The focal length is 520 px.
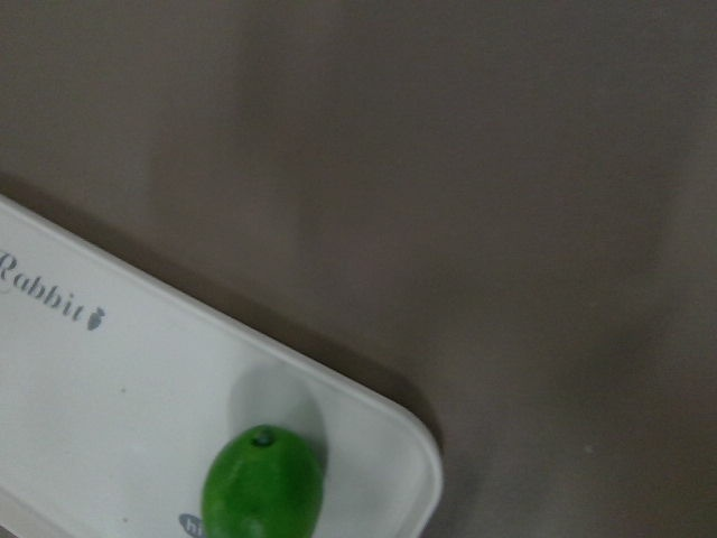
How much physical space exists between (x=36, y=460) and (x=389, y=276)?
0.269 metres

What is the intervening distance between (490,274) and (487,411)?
6.1cm

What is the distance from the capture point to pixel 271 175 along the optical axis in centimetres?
22.2

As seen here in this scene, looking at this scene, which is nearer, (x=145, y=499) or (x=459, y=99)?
(x=459, y=99)

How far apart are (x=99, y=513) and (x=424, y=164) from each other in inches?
11.56

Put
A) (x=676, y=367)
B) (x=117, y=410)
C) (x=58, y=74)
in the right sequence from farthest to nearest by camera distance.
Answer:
1. (x=117, y=410)
2. (x=58, y=74)
3. (x=676, y=367)

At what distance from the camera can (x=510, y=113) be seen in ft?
0.608

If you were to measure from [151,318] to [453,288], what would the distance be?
0.504 feet

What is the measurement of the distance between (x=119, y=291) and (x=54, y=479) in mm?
152

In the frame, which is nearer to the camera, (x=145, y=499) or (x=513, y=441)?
(x=513, y=441)

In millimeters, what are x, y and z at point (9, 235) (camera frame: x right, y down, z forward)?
(-189, -17, 278)

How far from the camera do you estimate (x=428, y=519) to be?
229mm

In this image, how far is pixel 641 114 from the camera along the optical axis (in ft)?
0.565

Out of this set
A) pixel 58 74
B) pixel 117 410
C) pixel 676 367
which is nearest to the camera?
pixel 676 367

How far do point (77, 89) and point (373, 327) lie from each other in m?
0.177

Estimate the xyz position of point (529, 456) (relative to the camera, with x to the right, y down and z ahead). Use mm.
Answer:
(72, 80, 219)

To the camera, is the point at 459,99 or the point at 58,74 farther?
the point at 58,74

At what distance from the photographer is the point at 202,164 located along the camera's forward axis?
232 millimetres

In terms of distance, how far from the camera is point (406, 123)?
0.649 ft

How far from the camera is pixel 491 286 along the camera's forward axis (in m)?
0.204

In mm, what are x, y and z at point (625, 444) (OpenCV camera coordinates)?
(105, 70, 204)

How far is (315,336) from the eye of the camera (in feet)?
0.776

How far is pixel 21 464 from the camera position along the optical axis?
331 mm
